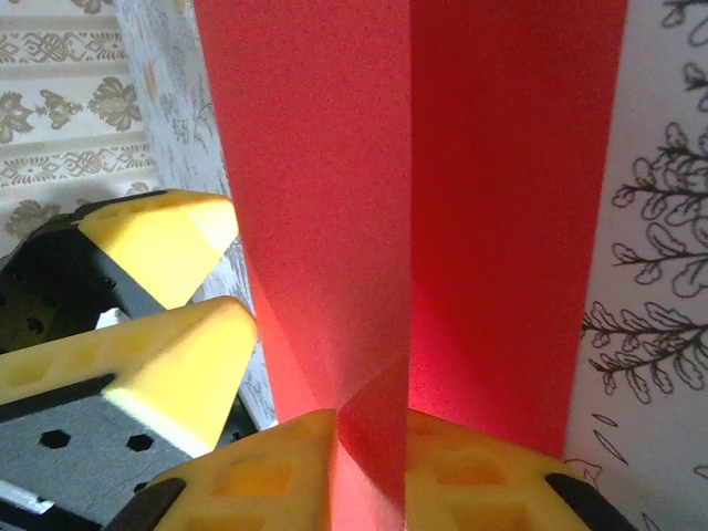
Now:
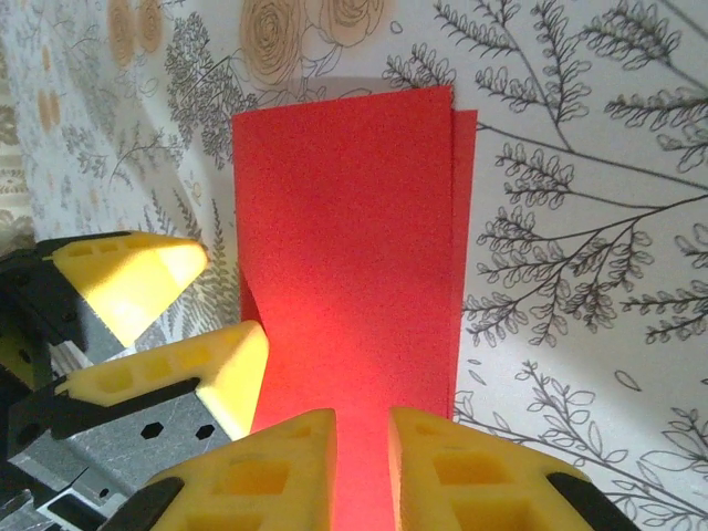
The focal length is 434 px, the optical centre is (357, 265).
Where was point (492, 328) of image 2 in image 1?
[644, 369]
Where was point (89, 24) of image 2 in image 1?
out of view
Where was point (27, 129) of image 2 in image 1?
[142, 103]
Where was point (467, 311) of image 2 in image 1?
[591, 330]
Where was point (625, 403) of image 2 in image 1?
out of view
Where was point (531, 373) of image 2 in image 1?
out of view
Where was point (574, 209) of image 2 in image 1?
out of view
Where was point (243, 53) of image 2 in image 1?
out of view
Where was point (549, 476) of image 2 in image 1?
on the gripper
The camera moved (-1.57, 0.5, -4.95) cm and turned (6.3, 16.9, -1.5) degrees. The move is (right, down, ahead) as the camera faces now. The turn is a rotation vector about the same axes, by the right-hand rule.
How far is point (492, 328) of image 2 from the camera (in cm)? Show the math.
In image 1: (644, 369)
Lens distortion: small
With the camera's turn undone = (644, 369) rotated by (-6.3, -16.9, 1.5) degrees = (489, 409)
Disparity in y = 409 − 328 = 81 px
Pixels from centre = 409 − 265 = 144 px
Depth = (focal length × move down − pixels from centre × move ahead) ÷ disparity = (434 × 0.5 − 144 × (-4.95)) ÷ 81 = (217 − (-712.8)) ÷ 81 = 929.8 ÷ 81 = 11.5 cm
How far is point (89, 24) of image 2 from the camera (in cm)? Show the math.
In image 1: out of view, so can't triangulate
Estimated depth ≈ 27.9 cm
